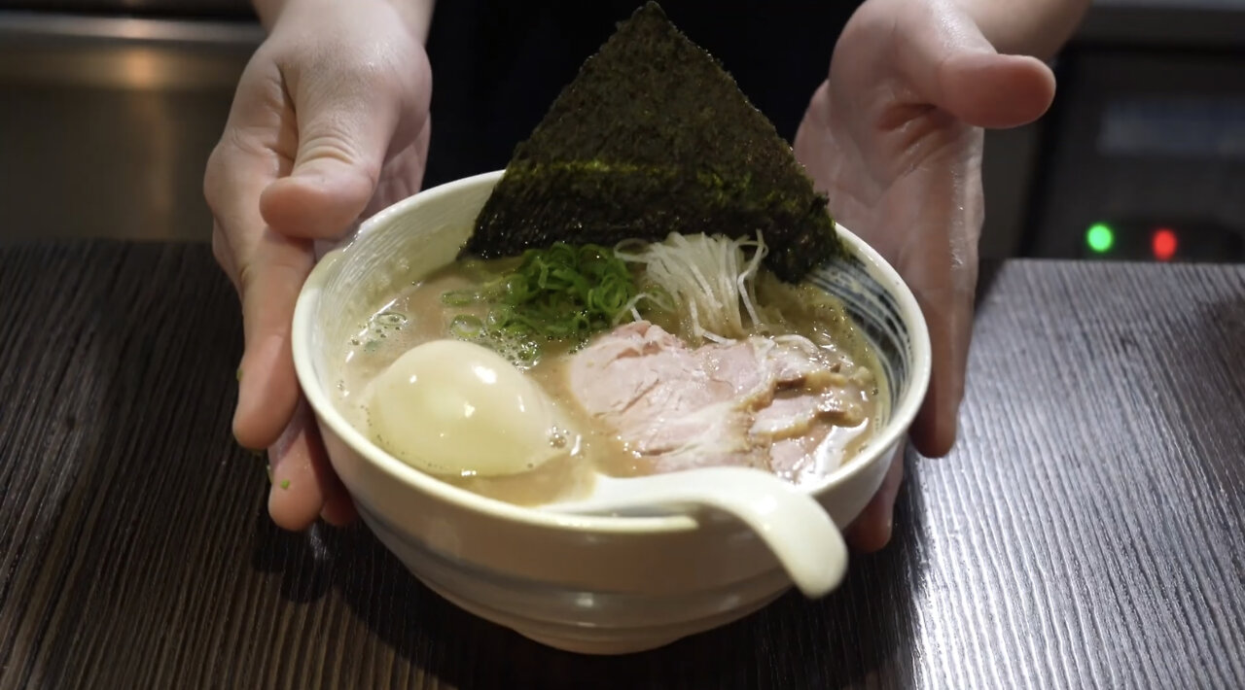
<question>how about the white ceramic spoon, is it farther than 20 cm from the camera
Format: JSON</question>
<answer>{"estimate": true}</answer>
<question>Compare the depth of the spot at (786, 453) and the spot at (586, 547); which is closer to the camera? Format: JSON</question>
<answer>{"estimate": "spot at (586, 547)"}</answer>
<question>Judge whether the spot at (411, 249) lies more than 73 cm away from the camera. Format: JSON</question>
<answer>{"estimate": false}</answer>
